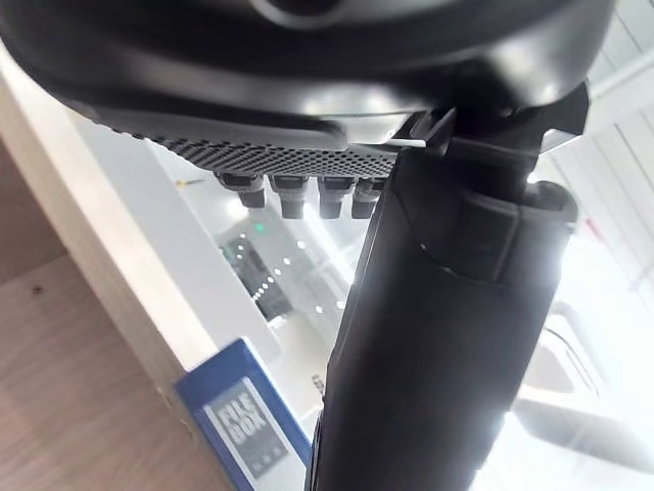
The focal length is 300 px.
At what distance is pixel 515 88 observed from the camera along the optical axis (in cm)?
4.4

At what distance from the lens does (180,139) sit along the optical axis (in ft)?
0.202

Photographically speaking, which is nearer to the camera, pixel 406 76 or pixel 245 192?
pixel 406 76

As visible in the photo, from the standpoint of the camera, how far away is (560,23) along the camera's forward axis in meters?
0.038

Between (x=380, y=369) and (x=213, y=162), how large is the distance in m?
0.067

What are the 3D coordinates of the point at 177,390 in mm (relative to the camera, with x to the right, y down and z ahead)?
(-69, 55, 131)

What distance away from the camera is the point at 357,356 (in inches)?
2.10

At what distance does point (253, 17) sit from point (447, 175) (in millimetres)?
32

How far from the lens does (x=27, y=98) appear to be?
7.38 inches

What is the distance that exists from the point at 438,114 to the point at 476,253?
23mm

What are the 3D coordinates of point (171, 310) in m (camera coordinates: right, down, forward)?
(-0.115, 0.034, 0.211)

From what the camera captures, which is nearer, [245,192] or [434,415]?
[434,415]

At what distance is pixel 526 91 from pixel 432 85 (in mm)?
14

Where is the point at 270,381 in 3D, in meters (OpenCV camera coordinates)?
(-0.031, 0.055, 0.139)

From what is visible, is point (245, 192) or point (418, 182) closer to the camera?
point (418, 182)

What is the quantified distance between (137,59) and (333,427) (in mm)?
67

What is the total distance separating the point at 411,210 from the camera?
1.80 inches

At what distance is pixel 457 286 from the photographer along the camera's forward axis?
4.5 centimetres

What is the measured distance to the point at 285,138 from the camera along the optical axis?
0.056 metres

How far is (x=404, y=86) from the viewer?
4.3cm
